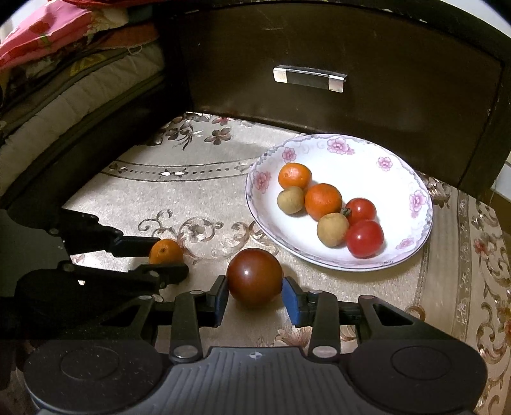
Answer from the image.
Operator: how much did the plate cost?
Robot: i can't tell what the plate cost from a photo.
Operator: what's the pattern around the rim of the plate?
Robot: pink flowers
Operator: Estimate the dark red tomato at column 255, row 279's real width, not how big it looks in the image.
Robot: Probably around 3.5cm.
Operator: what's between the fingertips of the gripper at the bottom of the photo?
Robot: a round, dark reddish-brown thing that looks like a tomato is between the fingertips.
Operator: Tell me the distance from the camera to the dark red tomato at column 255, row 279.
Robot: About 13.3cm.
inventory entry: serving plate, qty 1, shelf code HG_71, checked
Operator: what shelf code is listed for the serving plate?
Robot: the shelf code listed is HG_71.
